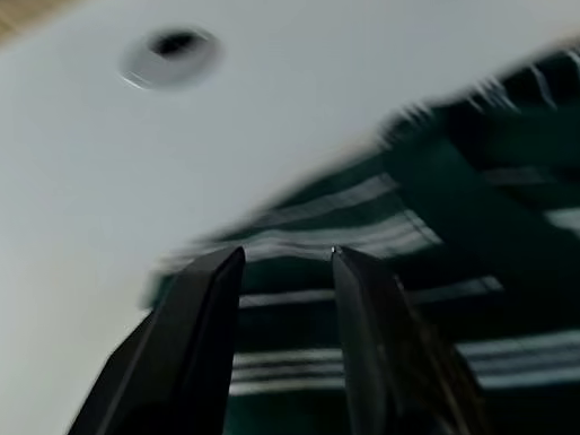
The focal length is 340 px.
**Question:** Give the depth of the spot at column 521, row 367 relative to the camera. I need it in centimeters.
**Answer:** 10.6 centimeters

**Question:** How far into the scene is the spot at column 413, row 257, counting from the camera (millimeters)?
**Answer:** 125 millimeters

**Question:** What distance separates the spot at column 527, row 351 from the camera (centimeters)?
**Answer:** 10.8 centimeters

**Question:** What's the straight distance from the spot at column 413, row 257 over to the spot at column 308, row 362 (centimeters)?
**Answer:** 5.3 centimeters

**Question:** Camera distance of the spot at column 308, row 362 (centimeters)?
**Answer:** 10.4 centimeters

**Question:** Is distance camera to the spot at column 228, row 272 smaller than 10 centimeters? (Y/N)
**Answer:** Y

